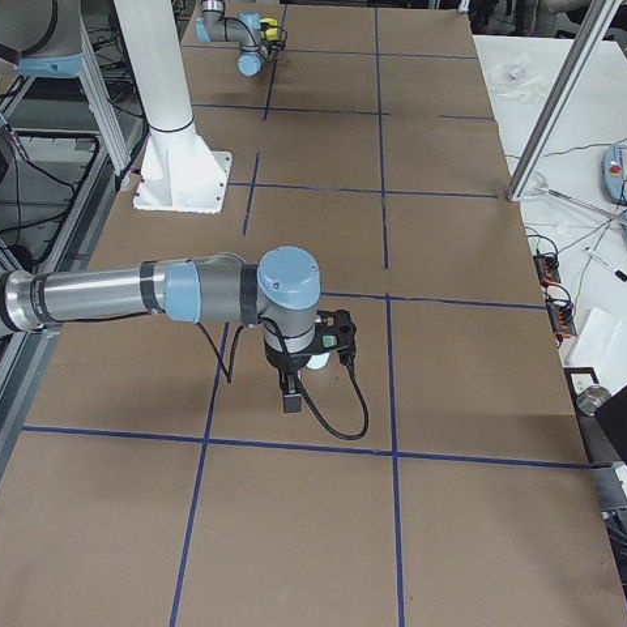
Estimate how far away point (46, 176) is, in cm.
256.2
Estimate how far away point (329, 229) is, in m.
1.38
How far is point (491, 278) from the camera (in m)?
1.28
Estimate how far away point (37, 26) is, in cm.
59.3
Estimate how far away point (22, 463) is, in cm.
99.9
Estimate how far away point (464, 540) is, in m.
0.92
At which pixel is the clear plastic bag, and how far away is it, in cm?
(514, 80), 196.2 cm
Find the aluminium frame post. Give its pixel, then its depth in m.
(597, 22), 1.016 m
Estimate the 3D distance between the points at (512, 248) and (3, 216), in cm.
236.3
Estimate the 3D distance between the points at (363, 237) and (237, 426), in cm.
64.1
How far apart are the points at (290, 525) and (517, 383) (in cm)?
59.8
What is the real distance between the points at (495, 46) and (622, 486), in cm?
194.7
